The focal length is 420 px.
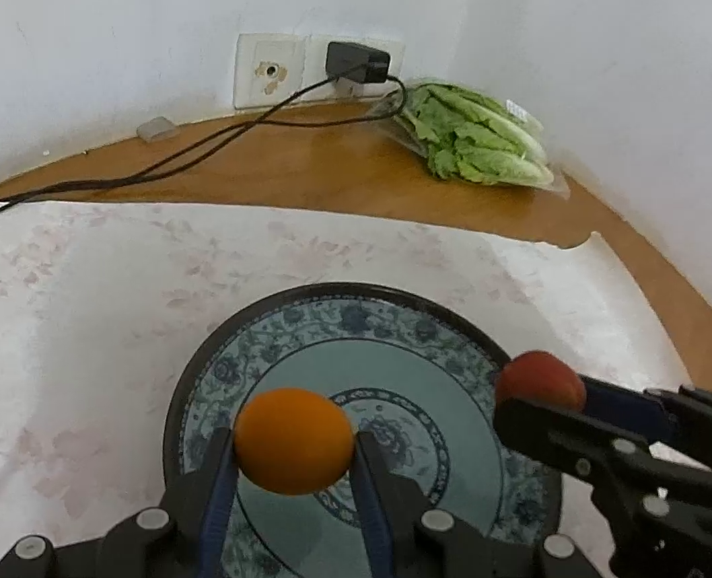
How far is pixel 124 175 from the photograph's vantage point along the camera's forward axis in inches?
11.43

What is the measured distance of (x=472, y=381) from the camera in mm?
205

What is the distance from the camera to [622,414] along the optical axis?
0.13m

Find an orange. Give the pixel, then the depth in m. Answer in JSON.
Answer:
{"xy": [294, 439], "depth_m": 0.101}

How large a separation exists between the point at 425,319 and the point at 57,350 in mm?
191

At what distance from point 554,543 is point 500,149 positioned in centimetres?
42.2

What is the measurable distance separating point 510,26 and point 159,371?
686 millimetres

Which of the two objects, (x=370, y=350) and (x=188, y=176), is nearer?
(x=370, y=350)

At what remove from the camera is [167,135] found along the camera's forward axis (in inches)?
13.76

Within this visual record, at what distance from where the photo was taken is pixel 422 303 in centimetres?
22.2

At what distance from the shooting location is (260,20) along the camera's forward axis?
362mm

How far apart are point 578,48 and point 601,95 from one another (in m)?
0.08

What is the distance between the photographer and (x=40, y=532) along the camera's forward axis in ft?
0.33

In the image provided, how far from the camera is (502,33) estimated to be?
55.2 centimetres

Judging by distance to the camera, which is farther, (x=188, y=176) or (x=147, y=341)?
(x=188, y=176)

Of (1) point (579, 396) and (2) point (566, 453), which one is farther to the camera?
(1) point (579, 396)

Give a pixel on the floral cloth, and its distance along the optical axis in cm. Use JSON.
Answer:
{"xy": [5, 347], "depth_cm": 15.1}

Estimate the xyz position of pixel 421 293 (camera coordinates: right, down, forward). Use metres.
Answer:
(0.042, 0.002, 0.260)

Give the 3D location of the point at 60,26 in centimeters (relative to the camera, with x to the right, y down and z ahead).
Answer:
(-22.4, -22.8, 22.2)

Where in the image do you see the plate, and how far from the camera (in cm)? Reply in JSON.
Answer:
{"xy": [476, 347], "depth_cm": 21.4}
